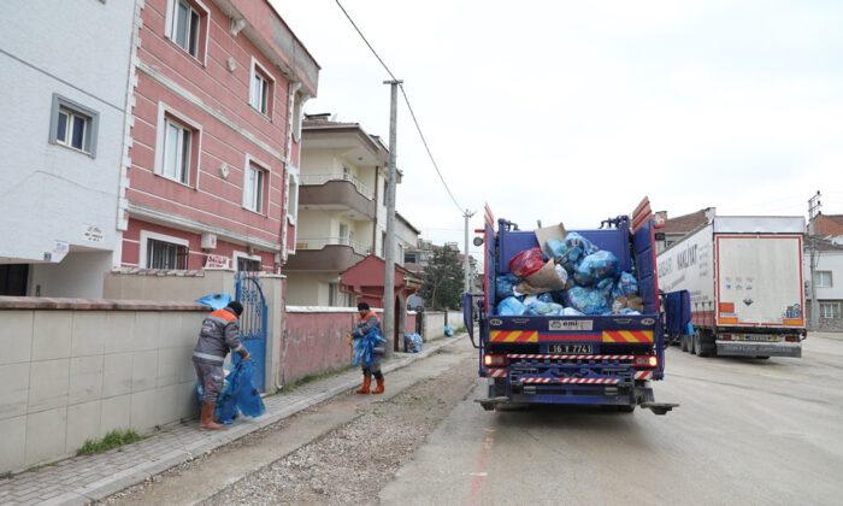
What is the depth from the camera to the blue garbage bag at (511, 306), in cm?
812.5
